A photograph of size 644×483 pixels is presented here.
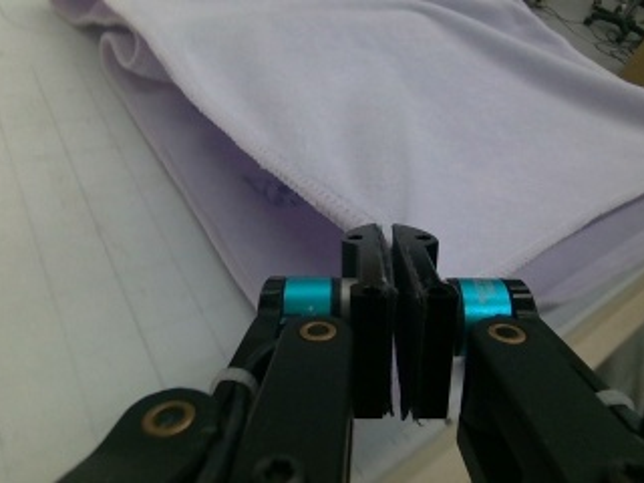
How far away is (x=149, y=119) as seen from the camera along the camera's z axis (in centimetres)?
21.4

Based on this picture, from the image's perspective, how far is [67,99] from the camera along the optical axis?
216 millimetres

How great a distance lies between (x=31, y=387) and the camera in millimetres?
127

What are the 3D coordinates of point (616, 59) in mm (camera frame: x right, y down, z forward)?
(1837, -1136, 2613)

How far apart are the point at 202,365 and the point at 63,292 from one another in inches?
2.08

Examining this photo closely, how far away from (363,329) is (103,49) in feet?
0.767

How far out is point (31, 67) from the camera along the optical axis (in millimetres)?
226

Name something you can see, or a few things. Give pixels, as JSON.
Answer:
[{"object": "cloth", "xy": [439, 111]}]

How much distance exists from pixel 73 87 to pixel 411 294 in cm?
21.7

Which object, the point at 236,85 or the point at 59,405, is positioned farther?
the point at 236,85

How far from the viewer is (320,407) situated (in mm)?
56

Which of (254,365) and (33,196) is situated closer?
(254,365)

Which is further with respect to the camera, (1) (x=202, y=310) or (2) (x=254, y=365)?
(1) (x=202, y=310)

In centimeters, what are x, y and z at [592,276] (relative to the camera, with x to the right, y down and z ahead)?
(13.4, 1.7, 20.9)

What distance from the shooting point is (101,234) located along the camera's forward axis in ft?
0.547

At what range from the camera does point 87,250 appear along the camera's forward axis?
0.527 feet

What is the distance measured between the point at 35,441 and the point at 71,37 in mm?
226

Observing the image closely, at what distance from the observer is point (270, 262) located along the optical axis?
0.557 ft
